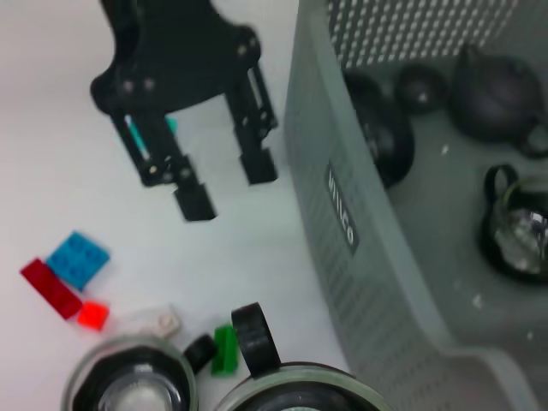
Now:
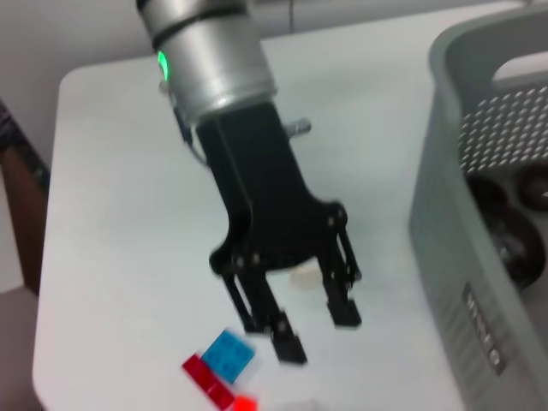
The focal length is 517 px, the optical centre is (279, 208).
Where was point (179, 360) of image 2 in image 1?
[17, 265]
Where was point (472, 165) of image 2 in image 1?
[349, 58]
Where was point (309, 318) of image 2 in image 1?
[173, 220]
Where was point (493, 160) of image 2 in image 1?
[371, 55]
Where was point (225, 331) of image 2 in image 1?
[74, 233]
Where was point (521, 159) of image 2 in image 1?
[398, 59]
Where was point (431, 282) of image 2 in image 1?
[300, 176]
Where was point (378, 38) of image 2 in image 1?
out of view
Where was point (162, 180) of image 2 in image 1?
[5, 71]
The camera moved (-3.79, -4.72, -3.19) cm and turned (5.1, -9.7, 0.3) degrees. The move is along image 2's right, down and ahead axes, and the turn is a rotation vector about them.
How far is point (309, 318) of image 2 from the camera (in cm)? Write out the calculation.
Match in image 1: (173, 220)
Lens distortion: small
Corrected for the turn = (173, 220) rotated by (-5.1, 9.7, -0.3) degrees = (262, 266)
Parallax in y = 266 - 318 = -52 px
Pixels from centre = 266 - 208 = 58 px
Depth = (focal length * move down - pixels from centre * move ahead) / parallax = (517 * (-4.72) - 58 * (-3.19)) / (-52) = (-2440.24 - (-185.02)) / (-52) = -2255.22 / (-52) = 43.4 cm
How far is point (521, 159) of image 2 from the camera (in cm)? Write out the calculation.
Match in image 1: (398, 59)
Lens distortion: small
Corrected for the turn = (398, 59) rotated by (-5.1, 9.7, -0.3) degrees = (490, 100)
Parallax in y = 100 - 159 = -59 px
Pixels from centre = 100 - 208 = -108 px
Depth = (focal length * move down - pixels from centre * move ahead) / parallax = (517 * (-4.72) - (-108) * (-3.19)) / (-59) = (-2440.24 - 344.52) / (-59) = -2784.76 / (-59) = 47.2 cm
